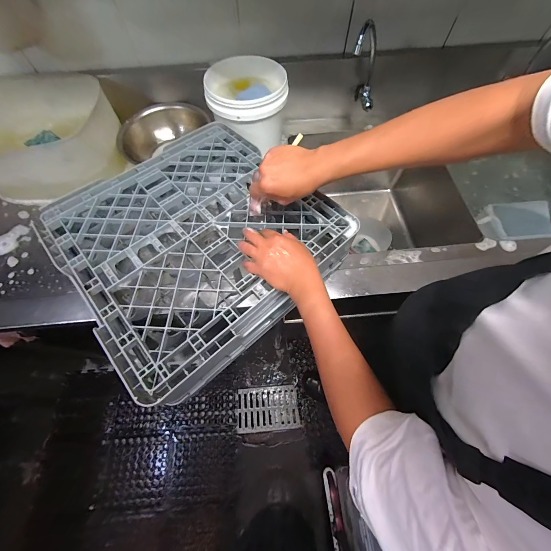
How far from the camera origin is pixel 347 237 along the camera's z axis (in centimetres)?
51.5

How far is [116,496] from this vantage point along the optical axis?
1078 mm

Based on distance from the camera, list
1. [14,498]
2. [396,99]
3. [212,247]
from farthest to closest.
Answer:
[14,498], [396,99], [212,247]

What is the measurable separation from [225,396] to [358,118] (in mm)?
1341

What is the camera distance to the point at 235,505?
1123 millimetres

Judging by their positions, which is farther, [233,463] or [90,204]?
[233,463]

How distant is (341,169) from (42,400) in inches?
62.64

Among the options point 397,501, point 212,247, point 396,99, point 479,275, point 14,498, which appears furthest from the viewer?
point 14,498

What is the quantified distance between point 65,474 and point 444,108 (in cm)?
171.5

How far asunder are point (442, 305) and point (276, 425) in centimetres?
117.0

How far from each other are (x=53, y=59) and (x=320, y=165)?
843 mm

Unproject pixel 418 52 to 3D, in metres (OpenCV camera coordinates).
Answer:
(0.423, -0.657, 0.760)

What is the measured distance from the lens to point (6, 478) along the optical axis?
1.030 m

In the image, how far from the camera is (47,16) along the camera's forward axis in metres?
0.596

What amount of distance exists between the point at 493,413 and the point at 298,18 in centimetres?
94.4

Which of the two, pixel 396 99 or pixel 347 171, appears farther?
pixel 396 99

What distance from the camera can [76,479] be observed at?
1106 mm

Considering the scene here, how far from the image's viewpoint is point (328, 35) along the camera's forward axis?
2.432 ft

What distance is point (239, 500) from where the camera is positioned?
1133mm

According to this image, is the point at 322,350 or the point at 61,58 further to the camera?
the point at 61,58

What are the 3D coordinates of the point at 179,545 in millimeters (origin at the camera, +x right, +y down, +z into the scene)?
(-392, 1106, 1055)

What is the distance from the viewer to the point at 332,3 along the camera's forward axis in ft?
2.171

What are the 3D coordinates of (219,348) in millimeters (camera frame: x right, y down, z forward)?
(-89, 117, 414)
